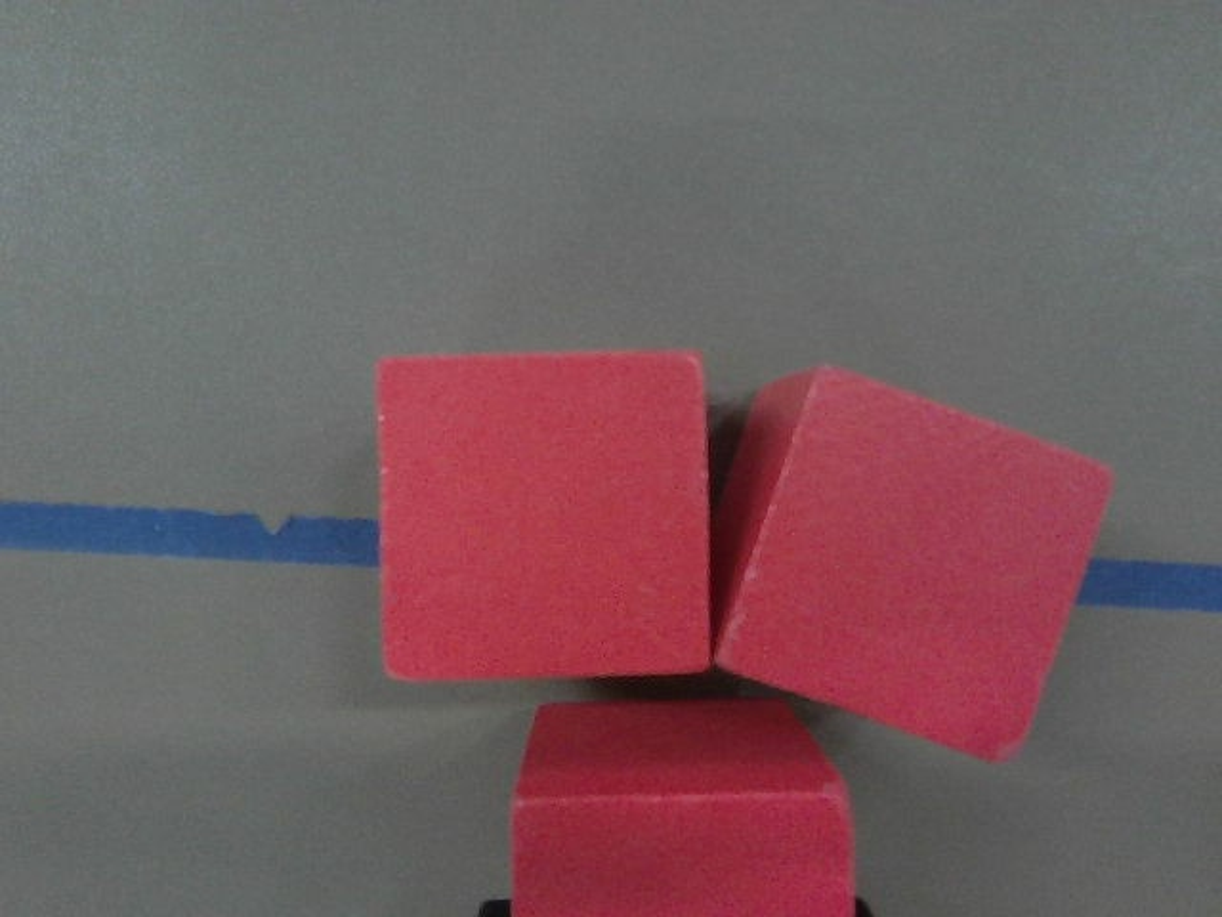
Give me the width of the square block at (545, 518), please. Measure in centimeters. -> approx. 5.0 cm
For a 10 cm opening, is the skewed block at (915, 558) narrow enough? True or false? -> true
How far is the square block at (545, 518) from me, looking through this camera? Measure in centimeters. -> approx. 13.7 cm
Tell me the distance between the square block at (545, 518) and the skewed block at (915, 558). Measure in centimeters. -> approx. 5.9 cm
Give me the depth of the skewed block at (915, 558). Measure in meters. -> approx. 0.140 m
